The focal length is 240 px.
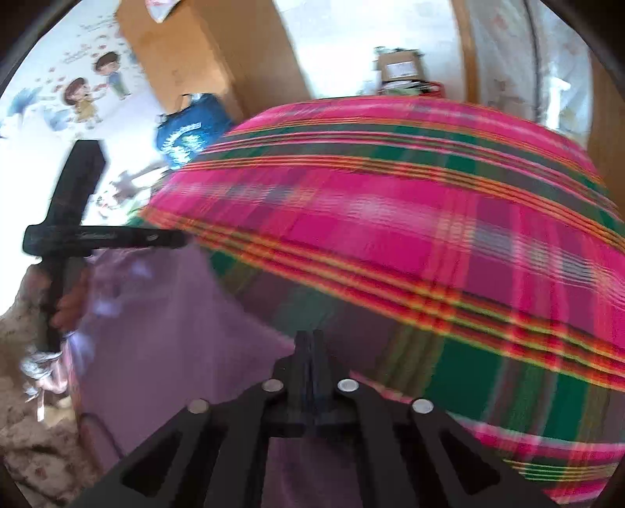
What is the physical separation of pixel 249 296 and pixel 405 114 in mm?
352

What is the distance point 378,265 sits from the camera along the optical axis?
0.496 ft

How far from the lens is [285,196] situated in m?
0.23

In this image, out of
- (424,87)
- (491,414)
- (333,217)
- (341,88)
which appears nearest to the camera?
(491,414)

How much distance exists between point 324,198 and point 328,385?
6.65 inches

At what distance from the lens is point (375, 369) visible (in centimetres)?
11.5

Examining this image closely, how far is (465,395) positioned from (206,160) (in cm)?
51.9

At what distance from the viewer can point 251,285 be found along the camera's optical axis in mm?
175

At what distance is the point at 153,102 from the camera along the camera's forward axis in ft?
3.56

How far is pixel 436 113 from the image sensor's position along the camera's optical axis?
10.79 inches

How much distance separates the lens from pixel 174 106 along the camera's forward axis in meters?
1.09

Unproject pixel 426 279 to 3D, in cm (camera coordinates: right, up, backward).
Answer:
(7.1, -0.3, -13.4)

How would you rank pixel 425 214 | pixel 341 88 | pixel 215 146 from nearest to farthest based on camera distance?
1. pixel 425 214
2. pixel 215 146
3. pixel 341 88

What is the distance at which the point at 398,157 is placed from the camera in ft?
0.72

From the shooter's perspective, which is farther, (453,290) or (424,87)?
(424,87)

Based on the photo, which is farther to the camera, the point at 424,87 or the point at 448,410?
the point at 424,87

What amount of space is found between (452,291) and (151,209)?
48.0cm

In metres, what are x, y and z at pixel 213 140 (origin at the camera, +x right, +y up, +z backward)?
(-0.348, 0.480, -0.710)

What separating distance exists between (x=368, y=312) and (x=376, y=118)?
32.1 cm

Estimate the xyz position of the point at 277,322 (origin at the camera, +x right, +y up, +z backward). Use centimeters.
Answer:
(-2.1, -3.0, -15.0)

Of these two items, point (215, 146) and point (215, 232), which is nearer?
point (215, 232)

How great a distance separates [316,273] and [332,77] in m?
1.47

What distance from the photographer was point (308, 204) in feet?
0.69
